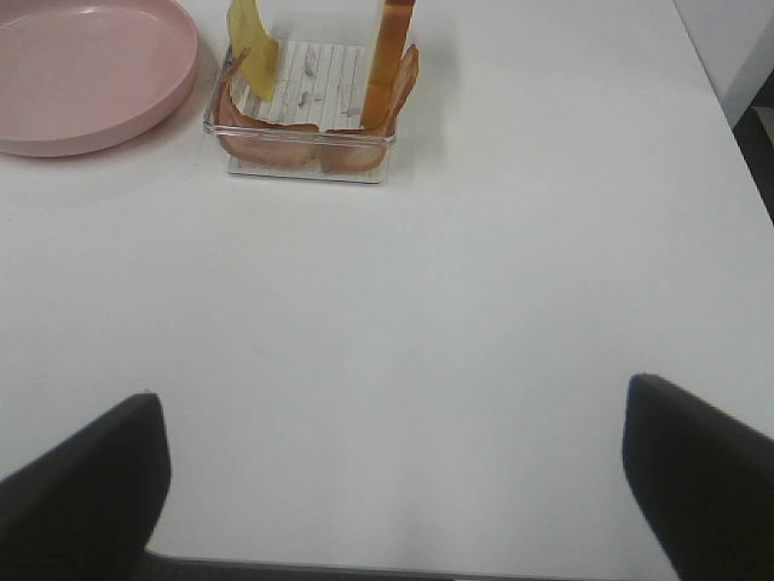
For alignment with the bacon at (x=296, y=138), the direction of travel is left.
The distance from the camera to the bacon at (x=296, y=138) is 42 cm.
